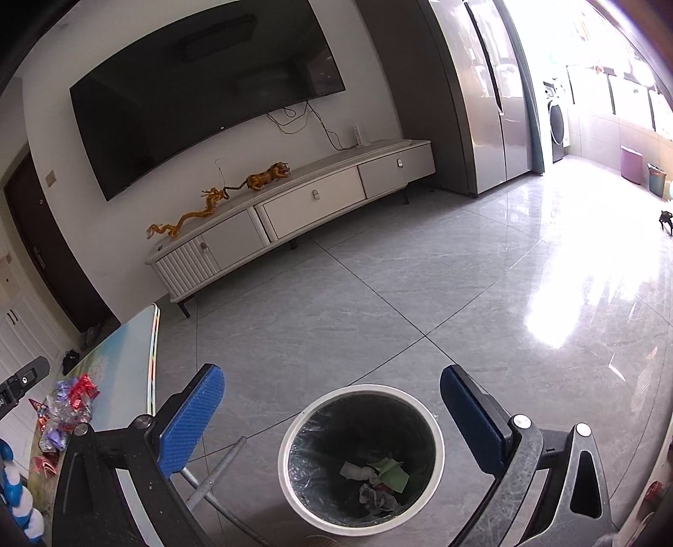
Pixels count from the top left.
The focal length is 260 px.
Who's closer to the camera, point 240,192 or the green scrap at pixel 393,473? The green scrap at pixel 393,473, by the look of it.
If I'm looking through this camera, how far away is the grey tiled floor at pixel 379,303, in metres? That's 0.948 m.
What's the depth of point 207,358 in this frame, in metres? About 0.980 m.
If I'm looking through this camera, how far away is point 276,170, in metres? Roughly 1.282 m.
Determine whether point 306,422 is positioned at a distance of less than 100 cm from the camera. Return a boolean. true
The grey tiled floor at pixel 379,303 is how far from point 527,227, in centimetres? ~91.9 cm
